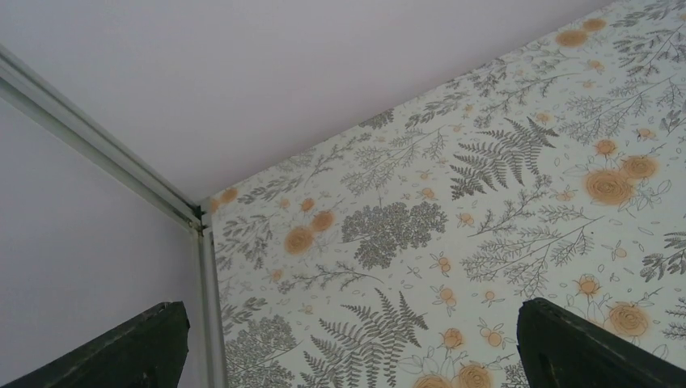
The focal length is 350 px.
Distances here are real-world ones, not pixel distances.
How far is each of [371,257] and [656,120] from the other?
1.207ft

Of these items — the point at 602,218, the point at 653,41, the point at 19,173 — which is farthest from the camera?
the point at 653,41

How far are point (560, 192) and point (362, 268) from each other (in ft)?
0.789

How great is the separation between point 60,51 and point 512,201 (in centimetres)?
52.1

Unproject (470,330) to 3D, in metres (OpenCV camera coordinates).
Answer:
(0.124, 0.135, 0.342)

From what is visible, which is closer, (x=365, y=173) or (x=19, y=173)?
(x=19, y=173)

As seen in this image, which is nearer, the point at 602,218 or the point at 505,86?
the point at 602,218

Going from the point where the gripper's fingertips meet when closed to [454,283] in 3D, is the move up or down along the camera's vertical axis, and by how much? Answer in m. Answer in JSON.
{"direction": "down", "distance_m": 0.062}

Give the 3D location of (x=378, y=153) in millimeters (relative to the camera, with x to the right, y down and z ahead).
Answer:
(50, -56, 505)

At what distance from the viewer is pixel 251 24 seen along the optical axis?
40.6cm

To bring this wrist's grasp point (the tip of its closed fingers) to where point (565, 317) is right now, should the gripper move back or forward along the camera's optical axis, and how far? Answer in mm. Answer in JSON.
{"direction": "back", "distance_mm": 20}

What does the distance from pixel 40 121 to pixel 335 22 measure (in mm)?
351

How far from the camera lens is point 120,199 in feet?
1.468

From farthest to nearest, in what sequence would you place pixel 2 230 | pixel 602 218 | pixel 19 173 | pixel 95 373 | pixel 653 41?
pixel 653 41
pixel 602 218
pixel 19 173
pixel 2 230
pixel 95 373

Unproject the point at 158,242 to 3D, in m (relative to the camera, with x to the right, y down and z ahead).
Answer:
(-0.256, 0.069, 0.481)

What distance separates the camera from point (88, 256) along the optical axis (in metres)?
0.360

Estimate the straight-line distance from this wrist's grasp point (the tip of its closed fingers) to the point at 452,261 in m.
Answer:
0.316

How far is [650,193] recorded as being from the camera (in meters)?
0.361

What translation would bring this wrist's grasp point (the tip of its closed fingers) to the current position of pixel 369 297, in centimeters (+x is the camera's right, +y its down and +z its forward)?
(2.6, 8.2, 29.7)

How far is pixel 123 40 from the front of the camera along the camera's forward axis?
0.376m

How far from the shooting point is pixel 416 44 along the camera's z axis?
494 millimetres

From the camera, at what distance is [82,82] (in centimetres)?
39.5

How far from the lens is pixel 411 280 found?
388mm

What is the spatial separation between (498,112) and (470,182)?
0.401 feet

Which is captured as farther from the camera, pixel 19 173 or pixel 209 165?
pixel 209 165

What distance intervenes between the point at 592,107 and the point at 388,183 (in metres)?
0.274

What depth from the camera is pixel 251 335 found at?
1.340 ft
